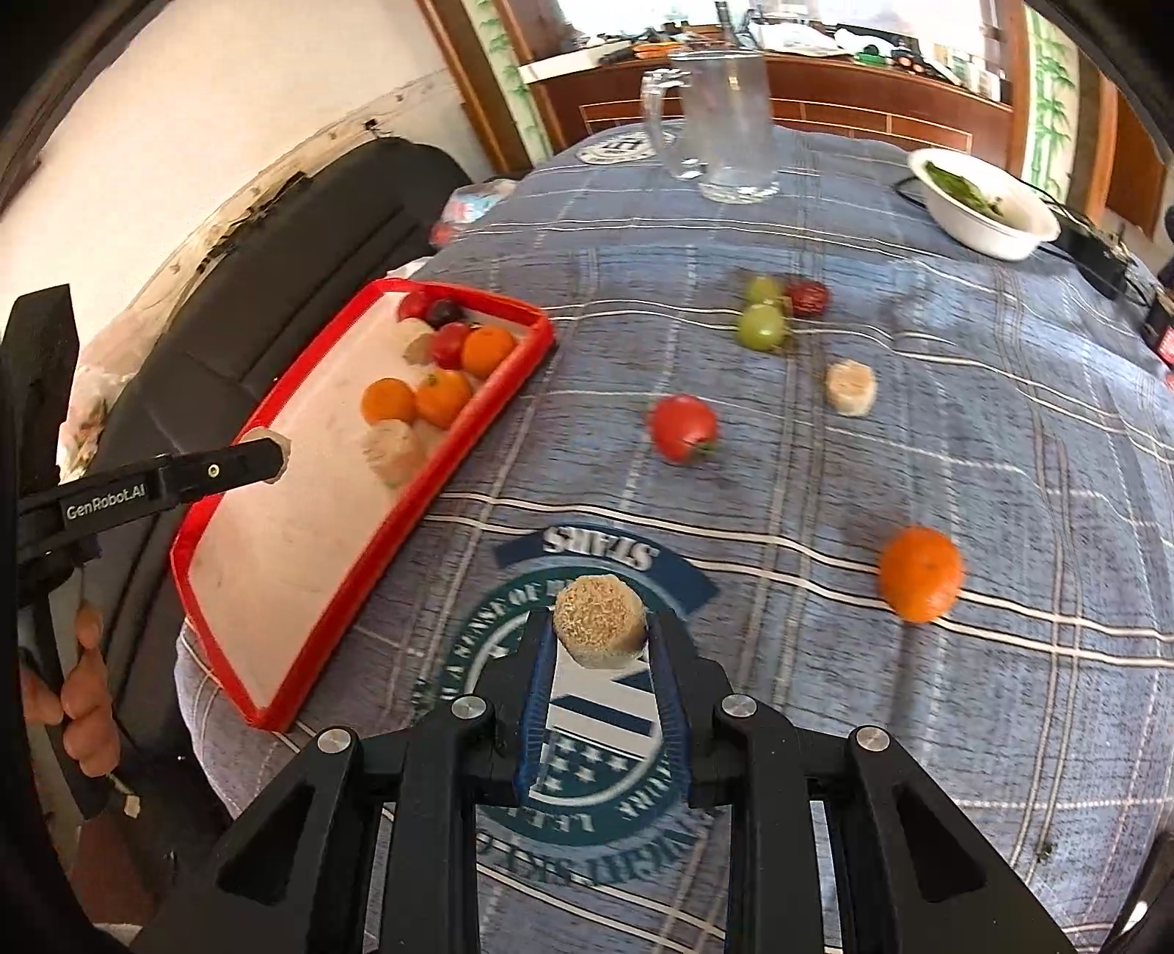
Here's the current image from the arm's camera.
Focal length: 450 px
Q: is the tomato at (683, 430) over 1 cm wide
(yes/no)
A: Yes.
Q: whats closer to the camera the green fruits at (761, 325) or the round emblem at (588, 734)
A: It looks like the round emblem is nearer.
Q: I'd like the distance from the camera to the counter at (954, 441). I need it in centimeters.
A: Maybe 17.4 cm.
